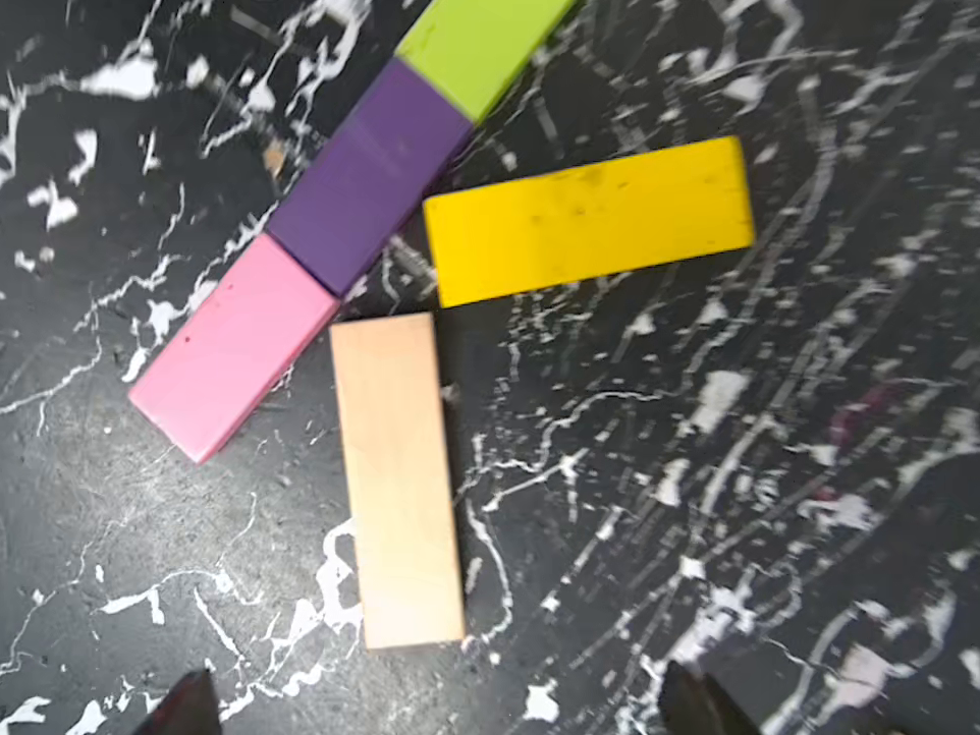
Figure out if the end effector must move up or down in its own image frame to point at the yellow block seen at (624,214).

Head up to aim at the yellow block seen at (624,214).

Compared with the jaws, is the yellow block seen at (624,214) on the left or the right?

Right for the yellow block seen at (624,214).

Sideways adjustment for the purple block seen at (373,171)?

Approximately 0.9 inches to the left.

How far is the yellow block seen at (624,214) beyond where the jaws currently end, along the gripper axis?

About 4.8 inches.

How far forward of the tool tip is the purple block seen at (373,171), along the tool axis?

About 5.0 inches, forward only.

